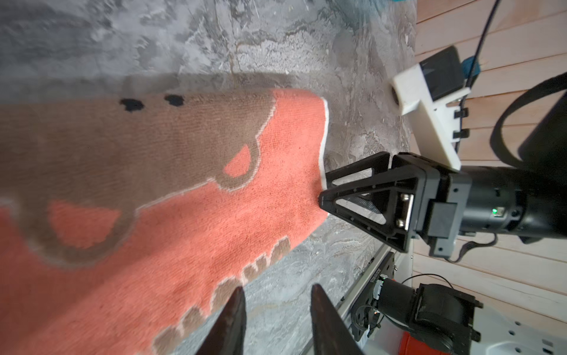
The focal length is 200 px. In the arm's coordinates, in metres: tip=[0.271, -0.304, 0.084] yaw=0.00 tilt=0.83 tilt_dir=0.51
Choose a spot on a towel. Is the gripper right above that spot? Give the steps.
Towel: pixel (158, 194)
Going straight down, the gripper lands at: (217, 257)
Gap right in the picture ≈ -0.034 m
Gap up in the picture ≈ 0.044 m
Picture right, in the arm's axes = (cos(yaw), sin(yaw)) = (cos(0.00), sin(0.00)) = (1.000, 0.000)
Picture up, in the arm's axes = (-sin(yaw), cos(yaw)) = (0.000, 1.000)
Move = gap right * picture right + gap up * picture up = -0.034 * (1.000, 0.000) + 0.044 * (0.000, 1.000) = (-0.034, 0.044) m
Goal = tip + move = (0.271, -0.304) + (-0.034, 0.044) = (0.237, -0.260) m
Length of the move = sqrt((-0.034)^2 + 0.044^2) = 0.056 m
Lined up (within 0.02 m)? 0.056 >= 0.02, so no
